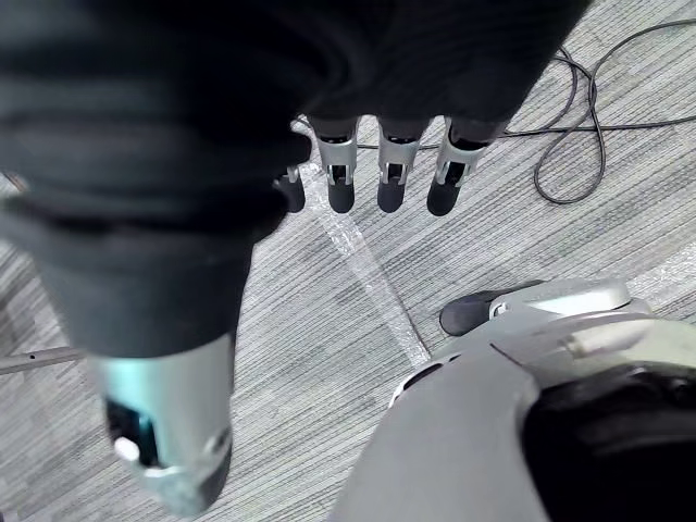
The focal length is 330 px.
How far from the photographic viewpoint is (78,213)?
0.04 meters

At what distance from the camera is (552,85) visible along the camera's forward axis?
52.5cm

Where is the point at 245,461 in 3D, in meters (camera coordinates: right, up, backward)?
(-0.200, -0.400, -0.699)

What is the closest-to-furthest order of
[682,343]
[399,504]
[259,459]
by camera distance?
[399,504] → [682,343] → [259,459]

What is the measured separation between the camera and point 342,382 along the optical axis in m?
0.63

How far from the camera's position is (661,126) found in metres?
0.48

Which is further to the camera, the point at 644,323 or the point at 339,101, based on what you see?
the point at 644,323

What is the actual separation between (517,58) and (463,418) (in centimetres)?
8.3

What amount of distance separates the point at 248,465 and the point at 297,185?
71.1 cm

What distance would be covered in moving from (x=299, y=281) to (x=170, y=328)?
60.5 cm

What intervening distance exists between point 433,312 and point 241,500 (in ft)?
1.88

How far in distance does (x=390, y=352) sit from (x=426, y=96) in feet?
1.85

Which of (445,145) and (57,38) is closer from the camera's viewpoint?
(57,38)

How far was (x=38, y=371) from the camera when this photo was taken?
2.918ft

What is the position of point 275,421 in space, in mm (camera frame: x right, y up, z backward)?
(-131, -304, -676)

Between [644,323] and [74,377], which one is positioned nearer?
[644,323]

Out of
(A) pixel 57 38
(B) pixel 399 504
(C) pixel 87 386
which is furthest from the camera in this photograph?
(C) pixel 87 386

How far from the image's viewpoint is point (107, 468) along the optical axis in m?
0.81

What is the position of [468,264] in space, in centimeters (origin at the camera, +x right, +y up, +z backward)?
(22.2, 1.6, -56.5)

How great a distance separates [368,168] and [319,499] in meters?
0.65

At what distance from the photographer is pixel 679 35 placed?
0.47m

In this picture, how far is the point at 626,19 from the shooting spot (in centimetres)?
49.2

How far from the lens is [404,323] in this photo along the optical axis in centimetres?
59.7
